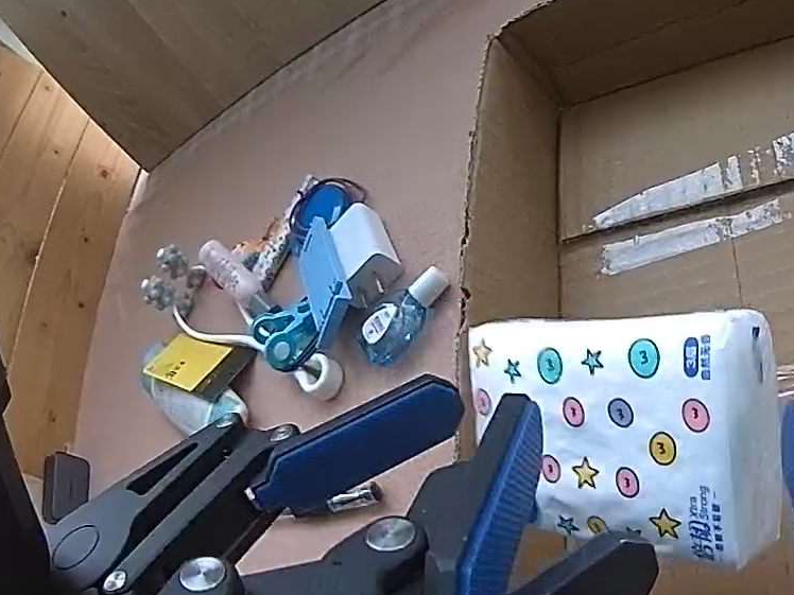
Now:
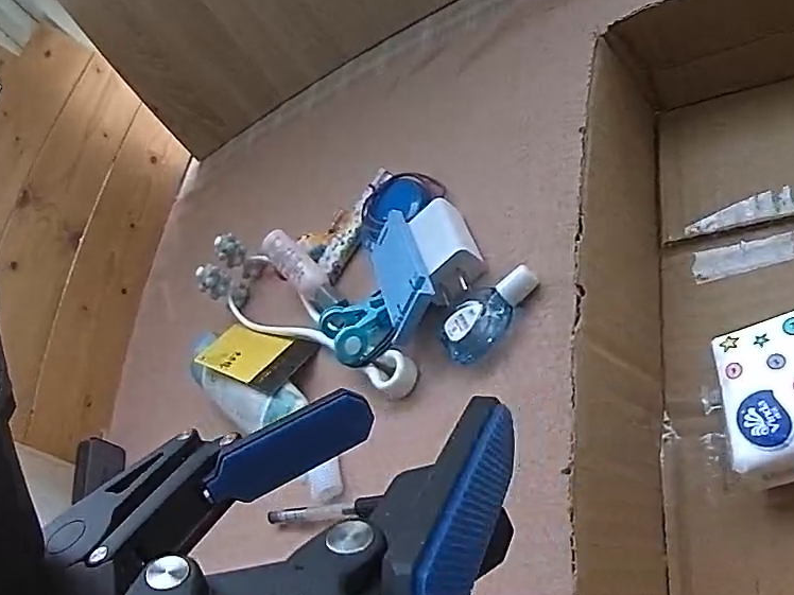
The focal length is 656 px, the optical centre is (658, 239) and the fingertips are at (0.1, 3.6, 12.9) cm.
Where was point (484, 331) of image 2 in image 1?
[399, 332]
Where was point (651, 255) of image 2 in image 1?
[549, 252]
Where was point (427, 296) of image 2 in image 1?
[345, 300]
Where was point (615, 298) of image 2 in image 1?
[507, 299]
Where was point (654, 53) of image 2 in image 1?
[550, 51]
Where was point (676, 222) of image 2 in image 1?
[574, 218]
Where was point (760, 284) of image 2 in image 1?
[654, 278]
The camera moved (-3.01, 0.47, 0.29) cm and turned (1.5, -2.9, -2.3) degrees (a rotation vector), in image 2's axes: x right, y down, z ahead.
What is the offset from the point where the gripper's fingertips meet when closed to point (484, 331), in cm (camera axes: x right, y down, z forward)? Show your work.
Match in image 1: (399, 332)
Lens distortion: too large to triangulate
Estimated depth ≈ 29.6 cm
Right of the camera ≈ -8.1 cm
Down from the camera ≈ 4.3 cm
From the fingertips = (right, down, depth) - fingertips = (-8.1, 4.3, 29.6) - (0.1, 3.6, 12.9) = (-8.2, 0.7, 16.7) cm
Between the fingers? no
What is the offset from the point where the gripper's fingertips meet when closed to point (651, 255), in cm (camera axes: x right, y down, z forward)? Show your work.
Match in image 1: (549, 252)
Lens distortion: small
Corrected for the turn = (549, 252) rotated by (-1.5, 2.9, 2.3) degrees = (582, 265)
Shift in x = 582 - 651 = -69 px
Pixels from centre = 582 - 658 = -76 px
Depth = (focal length * move right - pixels from centre * move ahead) / shift = (656 * (-3.01) - (-76) * 0.29) / (-69) = (-1974.56 - (-22.04)) / (-69) = -1952.52 / (-69) = 28.3 cm
Right of the camera = (x - centre x) * depth / focal length = (651 - 658) * 28.3 / 656 = -0.3 cm
Down from the camera = (y - centre y) * depth / focal length = (255 - 239) * 28.3 / 656 = 0.7 cm
From the fingertips = (right, down, depth) - fingertips = (-0.3, 0.7, 28.3) - (0.1, 3.6, 12.9) = (-0.4, -2.9, 15.4) cm
Between the fingers? no
